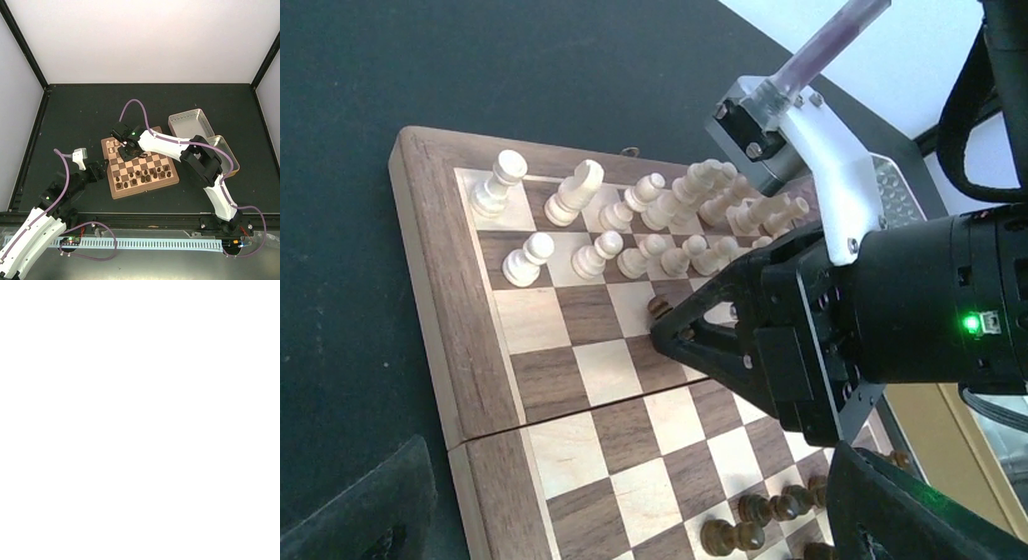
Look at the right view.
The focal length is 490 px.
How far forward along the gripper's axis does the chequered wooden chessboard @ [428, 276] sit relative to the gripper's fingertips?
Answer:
11.0 centimeters.
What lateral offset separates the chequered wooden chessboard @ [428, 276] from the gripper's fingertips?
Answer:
8.3 centimeters left.
